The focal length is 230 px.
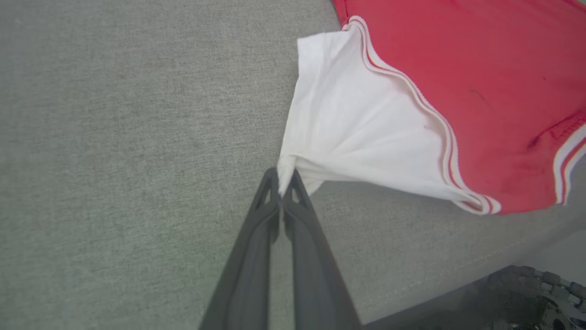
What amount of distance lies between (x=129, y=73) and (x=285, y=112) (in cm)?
10.7

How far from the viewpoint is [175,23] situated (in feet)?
0.53

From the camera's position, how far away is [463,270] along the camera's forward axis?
5.63 inches

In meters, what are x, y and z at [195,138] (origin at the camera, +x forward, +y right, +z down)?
(0.138, -0.059, -0.012)

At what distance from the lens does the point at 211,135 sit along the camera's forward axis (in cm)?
13.9

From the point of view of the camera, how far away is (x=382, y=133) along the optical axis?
0.480 feet

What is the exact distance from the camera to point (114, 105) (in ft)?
0.45

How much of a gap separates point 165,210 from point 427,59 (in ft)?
0.73

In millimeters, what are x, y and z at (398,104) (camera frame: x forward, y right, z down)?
(157, 75, -38)

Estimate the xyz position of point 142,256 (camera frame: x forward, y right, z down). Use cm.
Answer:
(11.8, -8.0, 5.3)

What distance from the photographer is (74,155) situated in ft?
0.41

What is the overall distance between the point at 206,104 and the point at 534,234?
251 mm

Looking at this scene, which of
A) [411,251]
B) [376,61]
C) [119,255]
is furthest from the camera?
[376,61]

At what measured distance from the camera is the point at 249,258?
0.201 feet

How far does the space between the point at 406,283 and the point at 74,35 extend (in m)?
0.28

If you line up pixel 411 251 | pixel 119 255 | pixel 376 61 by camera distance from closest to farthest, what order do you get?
pixel 119 255 → pixel 411 251 → pixel 376 61

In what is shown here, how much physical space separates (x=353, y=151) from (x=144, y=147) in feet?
0.42

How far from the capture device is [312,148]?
137 mm

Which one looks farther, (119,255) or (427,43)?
(427,43)

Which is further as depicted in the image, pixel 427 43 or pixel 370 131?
pixel 427 43

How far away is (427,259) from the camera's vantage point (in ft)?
0.46

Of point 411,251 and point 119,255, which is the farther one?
point 411,251

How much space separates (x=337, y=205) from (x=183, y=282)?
0.10 meters
